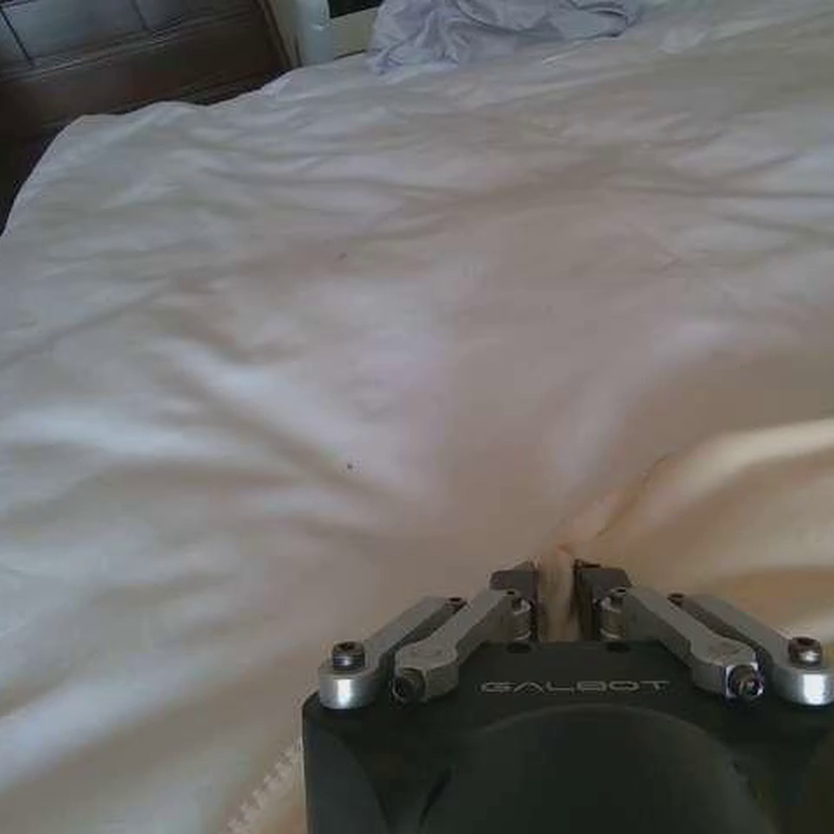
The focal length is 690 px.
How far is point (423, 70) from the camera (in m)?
0.970
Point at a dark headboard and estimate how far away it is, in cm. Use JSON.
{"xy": [40, 61], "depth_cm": 213.5}
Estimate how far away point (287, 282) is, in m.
0.393
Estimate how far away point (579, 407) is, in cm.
27.3
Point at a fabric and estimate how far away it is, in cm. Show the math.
Position in the image: (419, 33)
Edges: (372, 36), (612, 36)
Size in the image = 612 − 372 = 240 px
Actual size ≈ 35.1 cm
Depth = focal length × actual size / size in the image = 690 × 35.1 / 240 = 100.9 cm
